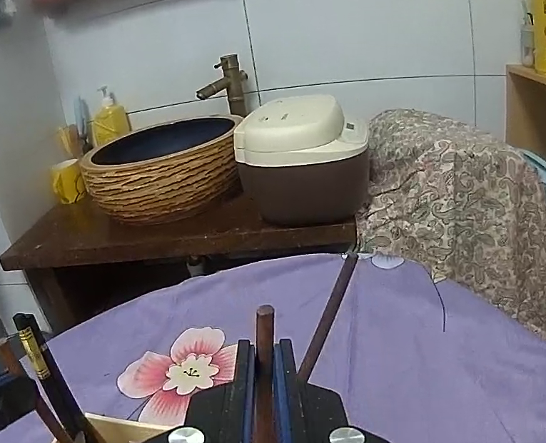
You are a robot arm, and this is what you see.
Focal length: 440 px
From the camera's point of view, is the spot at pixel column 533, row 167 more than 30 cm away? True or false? true
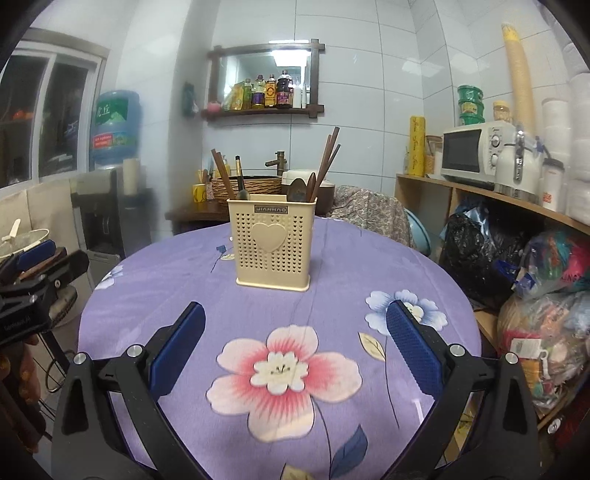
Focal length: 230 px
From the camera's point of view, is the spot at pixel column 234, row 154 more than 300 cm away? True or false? false
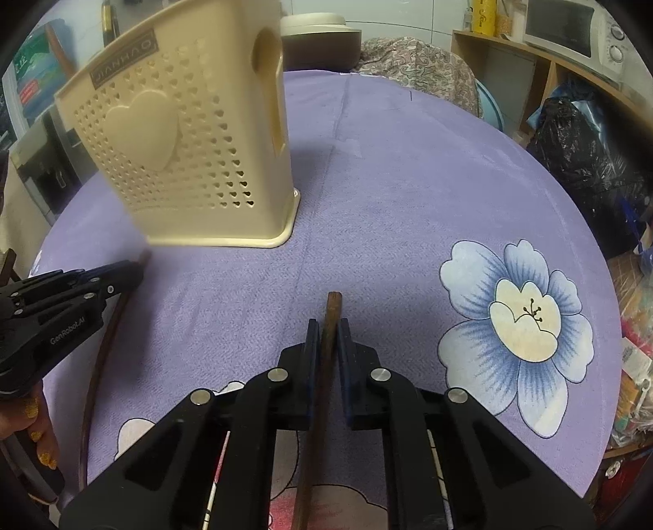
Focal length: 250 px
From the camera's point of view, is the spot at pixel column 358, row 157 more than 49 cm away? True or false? false
